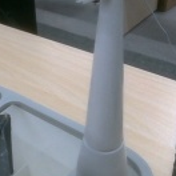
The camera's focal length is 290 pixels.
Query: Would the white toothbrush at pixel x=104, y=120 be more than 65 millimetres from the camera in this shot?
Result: Yes
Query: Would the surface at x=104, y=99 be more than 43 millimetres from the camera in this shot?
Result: Yes
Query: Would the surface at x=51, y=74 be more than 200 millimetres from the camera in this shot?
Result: Yes
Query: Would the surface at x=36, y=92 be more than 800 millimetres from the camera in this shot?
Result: No
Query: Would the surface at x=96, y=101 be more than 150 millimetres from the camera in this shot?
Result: No
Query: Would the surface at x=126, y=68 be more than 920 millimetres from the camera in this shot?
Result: No
